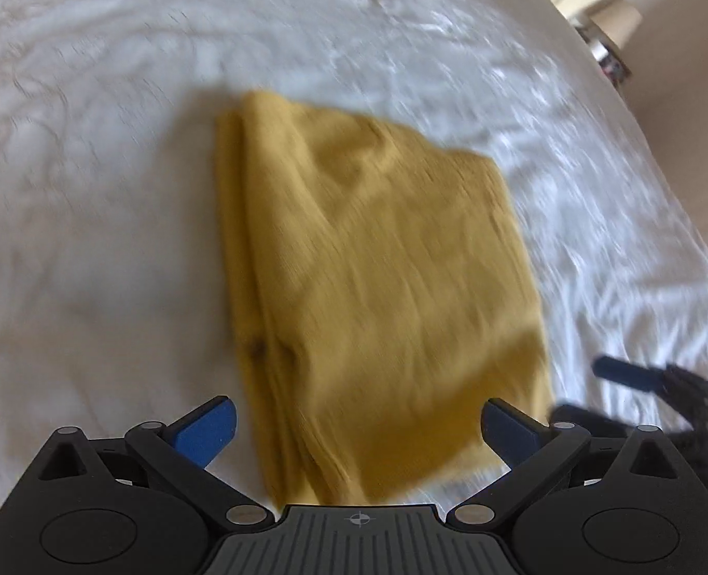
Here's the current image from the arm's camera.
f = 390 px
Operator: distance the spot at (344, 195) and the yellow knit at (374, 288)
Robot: Roughly 2.2 inches.
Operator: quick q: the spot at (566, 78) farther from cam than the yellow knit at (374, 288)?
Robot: Yep.
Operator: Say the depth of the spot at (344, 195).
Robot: Roughly 8.3 inches.
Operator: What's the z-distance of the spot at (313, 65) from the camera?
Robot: Roughly 10.4 inches.
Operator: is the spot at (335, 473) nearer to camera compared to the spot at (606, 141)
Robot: Yep.
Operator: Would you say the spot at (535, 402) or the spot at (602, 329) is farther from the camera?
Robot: The spot at (602, 329).
